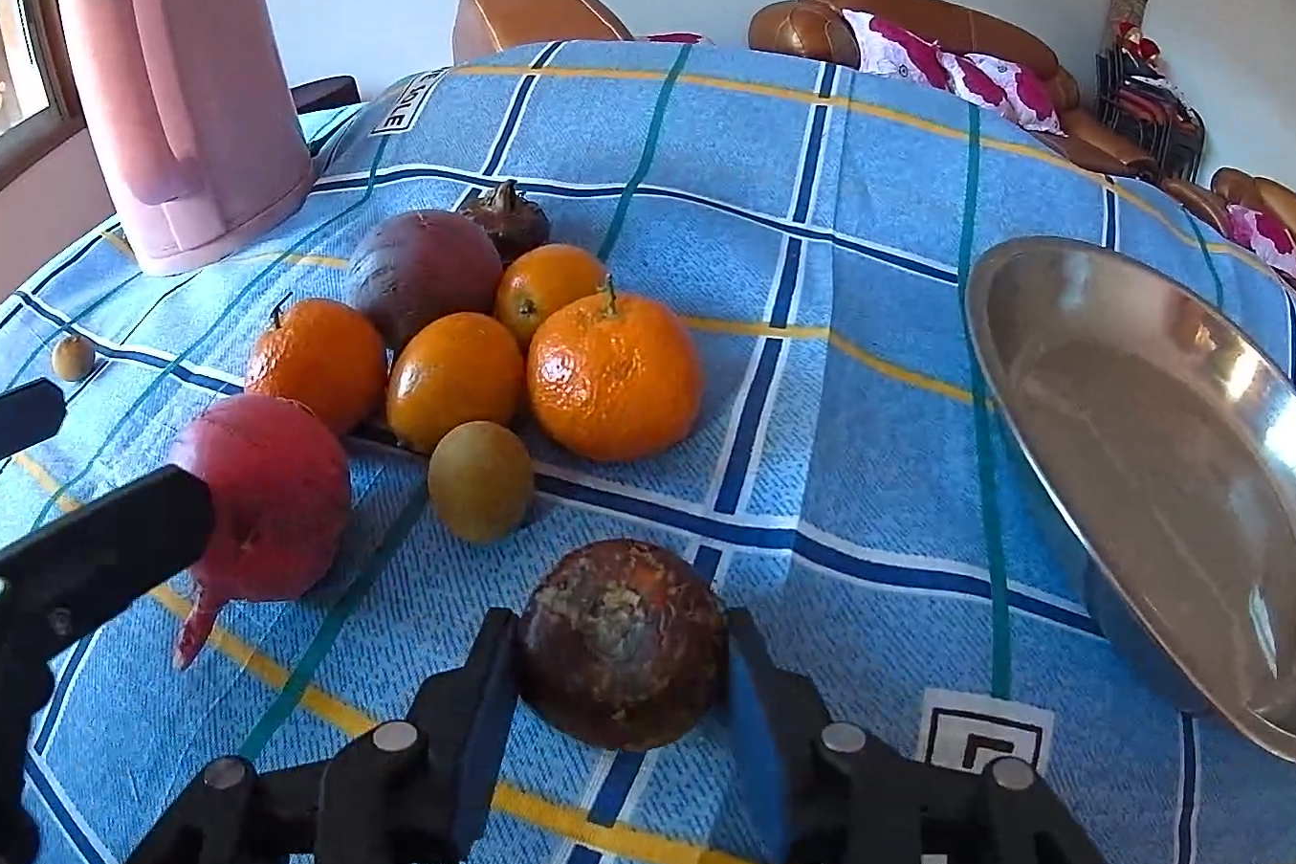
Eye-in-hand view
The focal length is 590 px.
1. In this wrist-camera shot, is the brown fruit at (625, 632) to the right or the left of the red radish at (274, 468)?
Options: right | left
right
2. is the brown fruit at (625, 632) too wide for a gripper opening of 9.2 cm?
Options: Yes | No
No
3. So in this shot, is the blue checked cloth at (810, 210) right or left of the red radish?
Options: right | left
right
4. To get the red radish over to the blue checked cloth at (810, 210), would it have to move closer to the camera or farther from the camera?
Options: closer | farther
farther
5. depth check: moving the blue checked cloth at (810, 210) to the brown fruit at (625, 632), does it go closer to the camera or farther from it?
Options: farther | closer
closer
